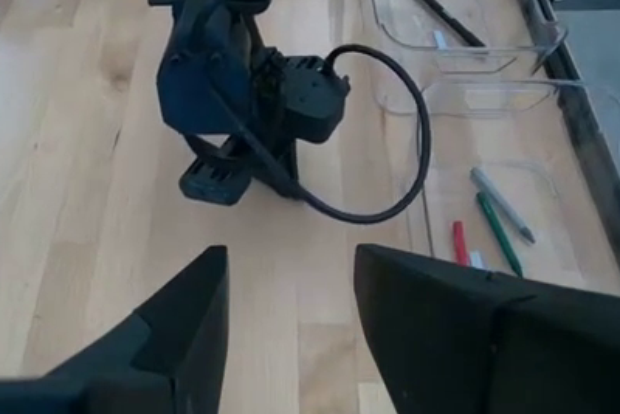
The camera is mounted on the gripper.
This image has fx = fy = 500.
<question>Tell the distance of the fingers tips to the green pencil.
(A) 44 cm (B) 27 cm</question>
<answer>(A) 44 cm</answer>
